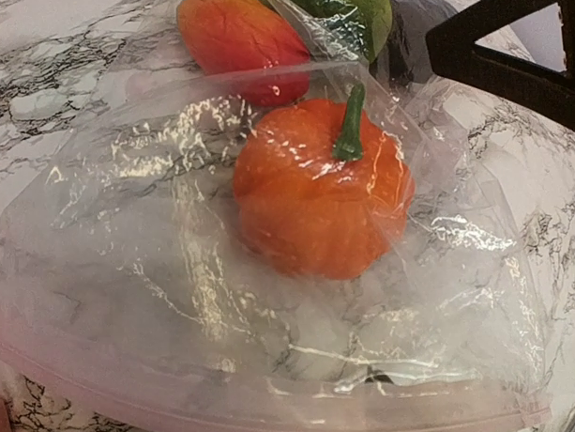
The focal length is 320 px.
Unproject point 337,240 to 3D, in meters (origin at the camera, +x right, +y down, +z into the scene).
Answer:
(0.018, 0.009, 0.116)

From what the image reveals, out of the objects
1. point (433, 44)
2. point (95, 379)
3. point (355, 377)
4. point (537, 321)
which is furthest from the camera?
point (537, 321)

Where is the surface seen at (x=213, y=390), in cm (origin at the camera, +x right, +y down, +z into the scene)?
(-2.1, 4.9, 7.9)

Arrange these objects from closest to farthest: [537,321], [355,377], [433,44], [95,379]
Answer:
[433,44]
[95,379]
[355,377]
[537,321]

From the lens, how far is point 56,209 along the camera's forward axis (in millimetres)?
126

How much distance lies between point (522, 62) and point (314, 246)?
95mm

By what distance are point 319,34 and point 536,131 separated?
1.117 feet

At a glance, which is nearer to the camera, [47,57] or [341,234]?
[341,234]

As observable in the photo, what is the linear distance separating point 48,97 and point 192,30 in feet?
0.309

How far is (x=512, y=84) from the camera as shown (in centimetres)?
7.2

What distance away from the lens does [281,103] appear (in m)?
0.152

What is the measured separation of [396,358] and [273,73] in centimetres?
16.2

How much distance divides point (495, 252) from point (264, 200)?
0.194 meters

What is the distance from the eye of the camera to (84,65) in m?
0.154

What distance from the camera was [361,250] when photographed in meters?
0.120

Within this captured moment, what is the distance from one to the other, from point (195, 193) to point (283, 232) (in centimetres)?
5.9

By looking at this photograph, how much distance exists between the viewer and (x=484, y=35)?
0.231 feet

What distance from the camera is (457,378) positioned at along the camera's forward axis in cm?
16.2

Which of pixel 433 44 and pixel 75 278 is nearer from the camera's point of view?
pixel 433 44

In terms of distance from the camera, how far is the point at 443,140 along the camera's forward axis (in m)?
0.225

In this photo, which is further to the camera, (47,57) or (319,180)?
(47,57)

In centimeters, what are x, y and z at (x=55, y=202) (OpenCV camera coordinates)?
(-11.4, -0.7, 12.7)

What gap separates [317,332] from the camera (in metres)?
0.147
